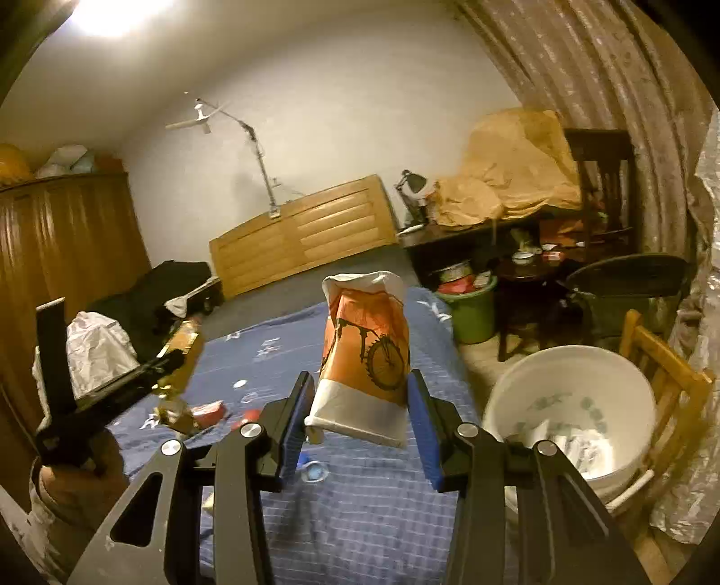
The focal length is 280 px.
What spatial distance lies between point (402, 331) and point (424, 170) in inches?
80.65

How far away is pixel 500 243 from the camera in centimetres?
129.0

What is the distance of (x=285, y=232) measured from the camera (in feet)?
6.678

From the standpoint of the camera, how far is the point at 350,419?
0.102 meters

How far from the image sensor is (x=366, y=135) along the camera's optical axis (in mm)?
1787

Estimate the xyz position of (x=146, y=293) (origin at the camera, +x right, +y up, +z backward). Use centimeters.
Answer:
(-174.4, 11.5, -177.6)

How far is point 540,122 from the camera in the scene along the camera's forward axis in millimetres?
1059

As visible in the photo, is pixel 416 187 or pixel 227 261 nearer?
pixel 416 187

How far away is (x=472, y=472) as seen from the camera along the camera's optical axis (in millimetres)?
60

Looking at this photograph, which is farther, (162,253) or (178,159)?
(162,253)

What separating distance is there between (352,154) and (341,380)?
2.097m

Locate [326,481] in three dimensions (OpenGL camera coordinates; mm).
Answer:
(-44, -230, -313)

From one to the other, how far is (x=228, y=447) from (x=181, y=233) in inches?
107.61

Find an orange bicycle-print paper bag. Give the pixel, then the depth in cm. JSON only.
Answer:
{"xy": [367, 342], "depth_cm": 12.4}

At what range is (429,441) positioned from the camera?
8.0 centimetres

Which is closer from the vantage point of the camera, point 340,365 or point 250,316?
point 340,365

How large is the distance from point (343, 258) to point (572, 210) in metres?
1.556

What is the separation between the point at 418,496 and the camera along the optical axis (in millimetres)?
253
